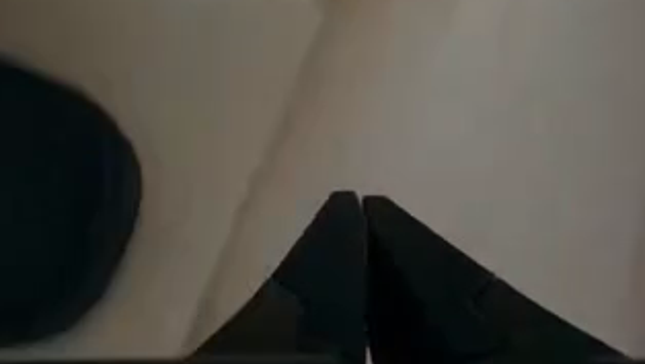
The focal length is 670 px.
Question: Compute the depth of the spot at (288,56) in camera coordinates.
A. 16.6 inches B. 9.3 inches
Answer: B. 9.3 inches

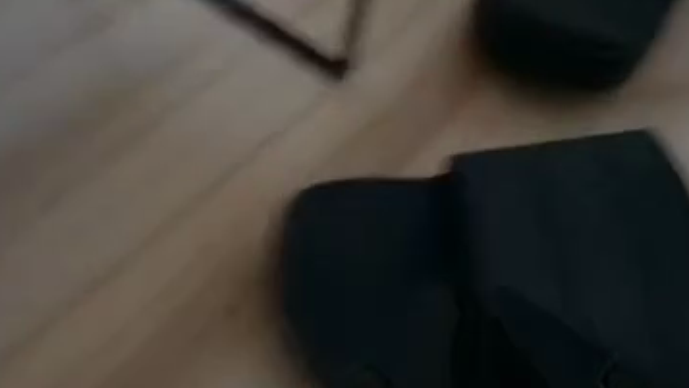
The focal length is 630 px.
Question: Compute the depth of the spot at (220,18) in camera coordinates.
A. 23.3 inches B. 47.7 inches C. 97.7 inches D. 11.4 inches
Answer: D. 11.4 inches

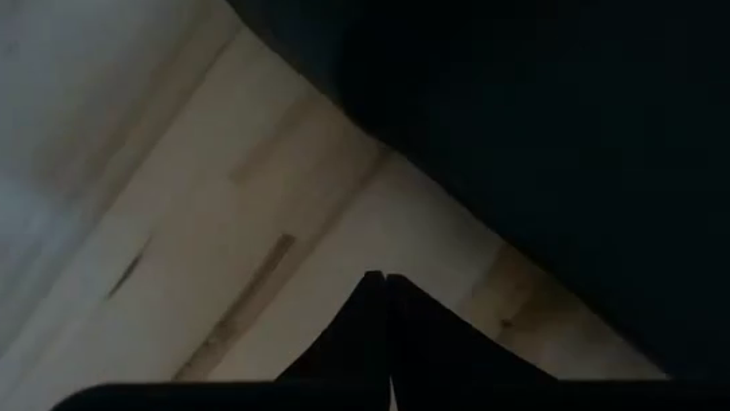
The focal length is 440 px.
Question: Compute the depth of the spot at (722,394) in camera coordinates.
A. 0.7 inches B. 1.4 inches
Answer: B. 1.4 inches

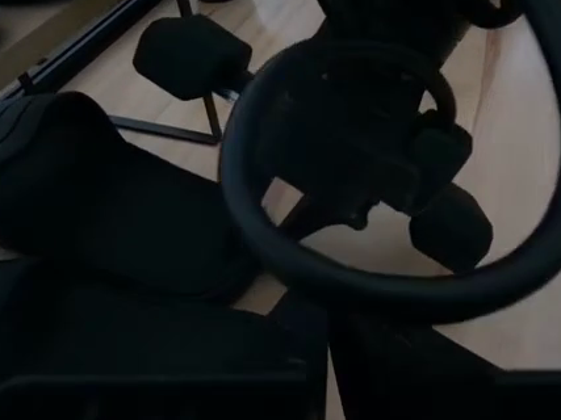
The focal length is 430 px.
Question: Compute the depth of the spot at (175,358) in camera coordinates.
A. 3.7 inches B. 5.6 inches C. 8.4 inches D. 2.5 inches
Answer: C. 8.4 inches

